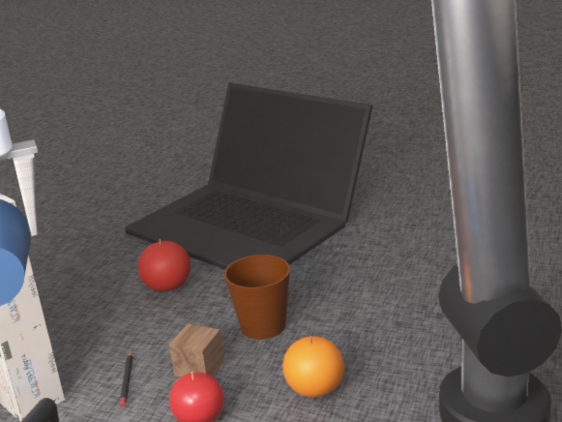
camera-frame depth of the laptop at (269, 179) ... 146.9 cm
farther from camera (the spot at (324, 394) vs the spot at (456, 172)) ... the spot at (324, 394)
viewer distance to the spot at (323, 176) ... 139.4 cm
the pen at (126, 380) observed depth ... 100.8 cm
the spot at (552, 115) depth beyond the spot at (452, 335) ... 72.8 cm
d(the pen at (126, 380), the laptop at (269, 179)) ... 57.0 cm
